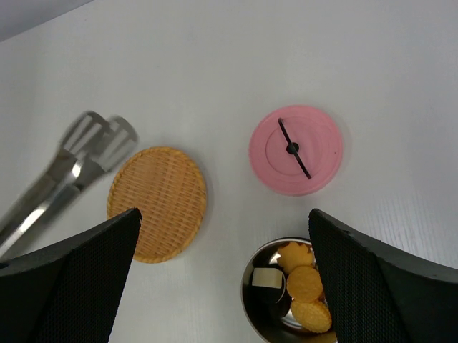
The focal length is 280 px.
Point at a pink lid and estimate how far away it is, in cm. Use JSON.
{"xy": [310, 128], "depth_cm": 36.9}
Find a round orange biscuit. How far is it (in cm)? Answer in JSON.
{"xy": [304, 286], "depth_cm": 31.5}
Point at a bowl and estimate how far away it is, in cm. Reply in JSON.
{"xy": [274, 329], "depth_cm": 32.4}
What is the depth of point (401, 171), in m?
0.33
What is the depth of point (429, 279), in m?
0.06
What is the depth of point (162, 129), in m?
0.47
